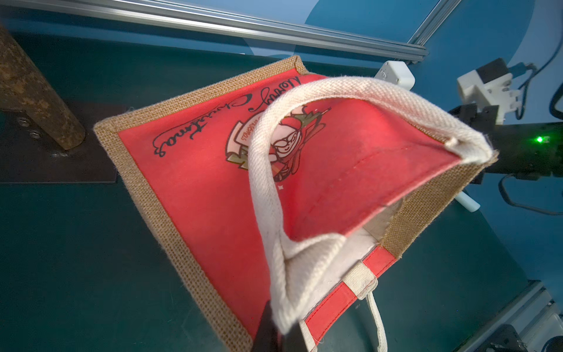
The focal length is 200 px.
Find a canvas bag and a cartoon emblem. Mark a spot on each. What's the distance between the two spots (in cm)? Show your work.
Canvas bag: pixel (354, 159), depth ≈ 9.9 cm
Cartoon emblem: pixel (300, 125), depth ≈ 13.7 cm
Difference across the image ≈ 3.5 cm
Depth difference = 13.7 - 9.9 = 3.8 cm
Distance = sqrt(difference across the image^2 + depth difference^2) = sqrt(3.5^2 + 3.8^2) = 5.2 cm
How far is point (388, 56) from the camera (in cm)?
58.6
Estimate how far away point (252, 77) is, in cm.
21.3
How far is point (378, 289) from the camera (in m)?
0.350
